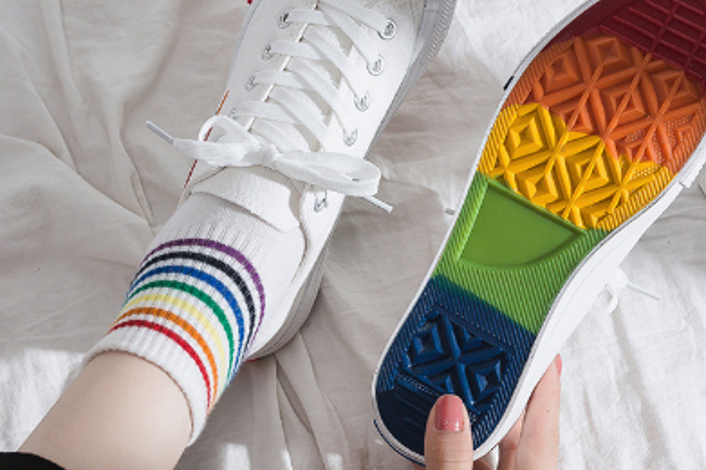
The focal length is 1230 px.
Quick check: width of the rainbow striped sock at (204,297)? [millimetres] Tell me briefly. Edge to edge, the rainbow striped sock at (204,297) spans 80 millimetres.
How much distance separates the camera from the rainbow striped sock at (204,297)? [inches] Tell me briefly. The camera sees the rainbow striped sock at (204,297) at a depth of 21.4 inches.
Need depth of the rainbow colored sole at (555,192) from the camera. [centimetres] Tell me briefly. The estimated depth of the rainbow colored sole at (555,192) from the camera is 58.1 centimetres.
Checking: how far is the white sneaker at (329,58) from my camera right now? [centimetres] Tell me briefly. From where the picture was taken, the white sneaker at (329,58) is about 61.8 centimetres away.
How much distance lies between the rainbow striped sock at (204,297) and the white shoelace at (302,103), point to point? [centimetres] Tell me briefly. From the rainbow striped sock at (204,297) to the white shoelace at (302,103) it is 11.8 centimetres.
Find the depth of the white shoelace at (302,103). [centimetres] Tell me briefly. The range from the camera to the white shoelace at (302,103) is 61.0 centimetres.
